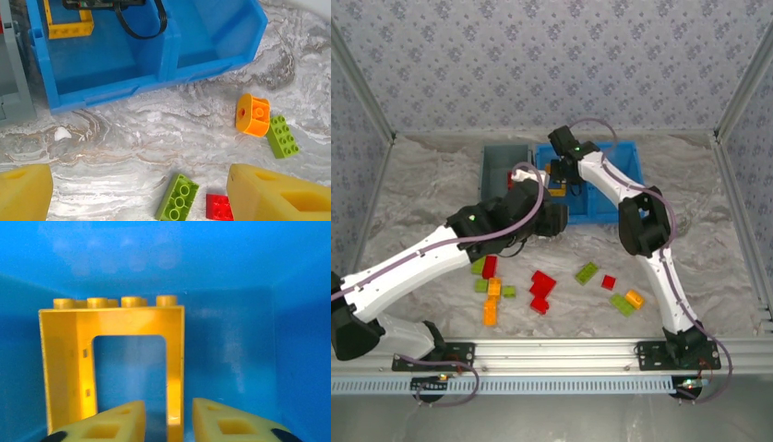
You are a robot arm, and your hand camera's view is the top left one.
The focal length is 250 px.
- I'm about to grab the green brick at pixel <282, 136>. How wide is it?
a. 2 centimeters b. 7 centimeters c. 4 centimeters
- c
- From end to end, how long is the green brick at pixel <282, 136>?
a. 6 centimeters b. 29 centimeters c. 13 centimeters d. 3 centimeters
- a
- What's the depth to the small red lego at pixel <220, 207>?
a. 91 centimeters b. 55 centimeters c. 20 centimeters d. 33 centimeters
- d
